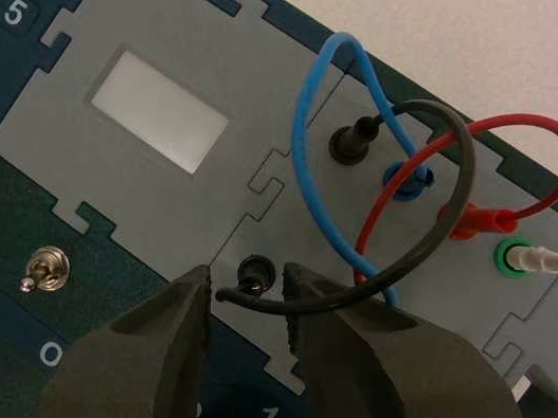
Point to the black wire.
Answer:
[463, 159]

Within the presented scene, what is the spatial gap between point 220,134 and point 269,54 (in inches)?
1.36

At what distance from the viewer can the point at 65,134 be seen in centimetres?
16.3

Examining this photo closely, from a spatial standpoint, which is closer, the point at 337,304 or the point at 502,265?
the point at 337,304

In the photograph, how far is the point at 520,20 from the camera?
256mm

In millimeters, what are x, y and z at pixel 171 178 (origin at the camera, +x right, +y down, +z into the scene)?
(-40, -11, 164)

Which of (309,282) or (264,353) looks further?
(264,353)

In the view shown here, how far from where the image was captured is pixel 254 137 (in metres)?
0.165

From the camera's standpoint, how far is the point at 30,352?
163 mm

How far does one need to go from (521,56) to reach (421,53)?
0.169ft

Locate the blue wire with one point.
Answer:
[304,128]

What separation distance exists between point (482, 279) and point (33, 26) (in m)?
0.191

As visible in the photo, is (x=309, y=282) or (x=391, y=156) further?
(x=391, y=156)

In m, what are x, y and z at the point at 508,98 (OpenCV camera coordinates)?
(0.121, -0.059, 0.255)

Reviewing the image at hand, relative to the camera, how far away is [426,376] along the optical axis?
3.00 inches

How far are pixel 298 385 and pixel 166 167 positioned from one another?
9.2 cm

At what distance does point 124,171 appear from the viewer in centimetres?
16.4

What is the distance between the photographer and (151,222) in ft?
0.537

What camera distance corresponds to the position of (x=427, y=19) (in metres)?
0.255
